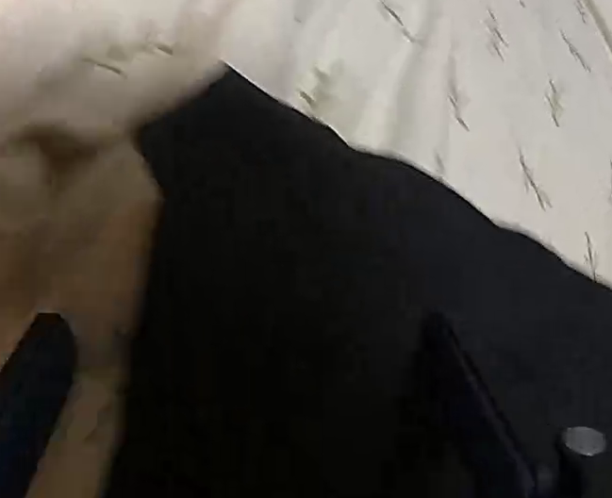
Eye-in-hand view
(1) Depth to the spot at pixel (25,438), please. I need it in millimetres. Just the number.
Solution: 84
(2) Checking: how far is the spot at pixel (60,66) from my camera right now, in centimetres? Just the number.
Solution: 12.3
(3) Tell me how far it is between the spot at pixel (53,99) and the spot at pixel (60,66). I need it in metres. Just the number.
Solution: 0.009
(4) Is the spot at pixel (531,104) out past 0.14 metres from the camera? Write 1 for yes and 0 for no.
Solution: 1
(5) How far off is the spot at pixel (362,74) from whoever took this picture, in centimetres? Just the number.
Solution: 18.6
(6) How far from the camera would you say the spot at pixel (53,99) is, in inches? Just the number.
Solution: 4.8
